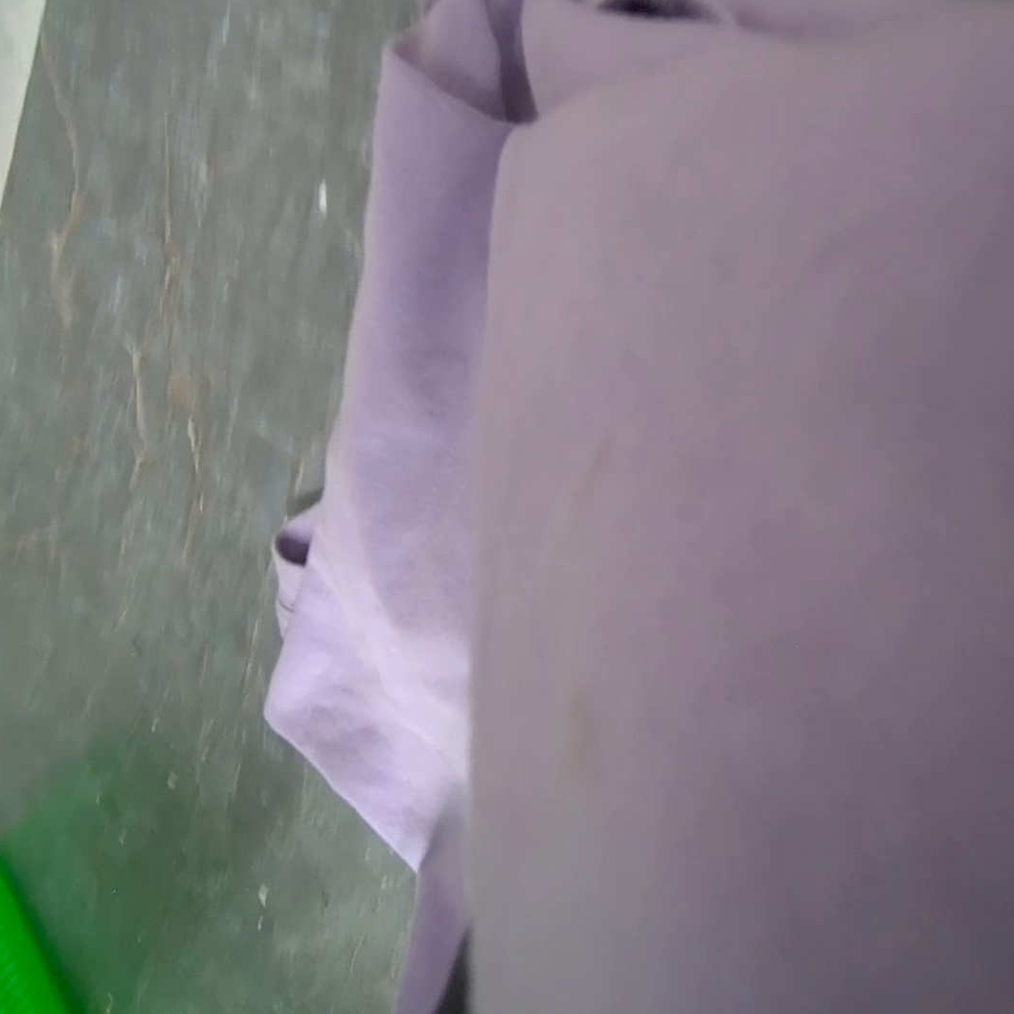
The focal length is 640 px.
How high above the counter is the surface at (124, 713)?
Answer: It's 0.0 cm up.
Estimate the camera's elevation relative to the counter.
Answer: The camera is at 15.6 cm.
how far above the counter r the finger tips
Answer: The tips are 8.3 cm up.
